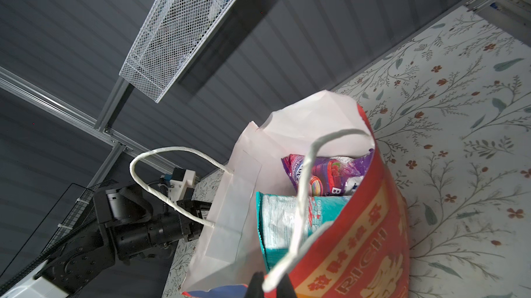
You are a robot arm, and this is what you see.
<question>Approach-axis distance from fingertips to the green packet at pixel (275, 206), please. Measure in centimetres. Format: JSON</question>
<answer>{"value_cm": 11.4}</answer>
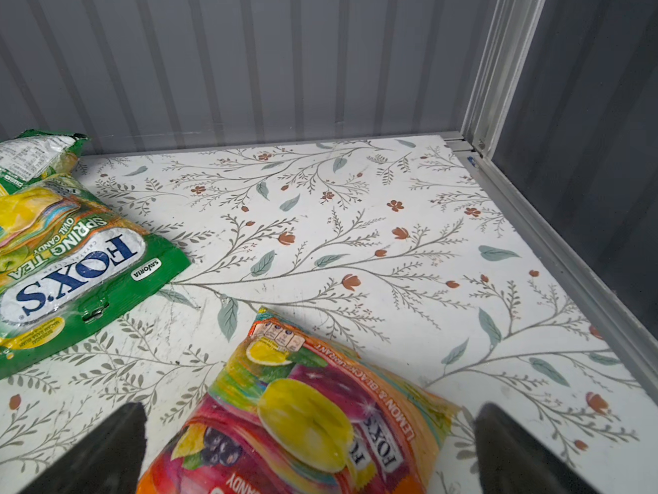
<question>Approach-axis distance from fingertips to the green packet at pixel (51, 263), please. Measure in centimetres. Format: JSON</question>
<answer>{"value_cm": 14.2}</answer>
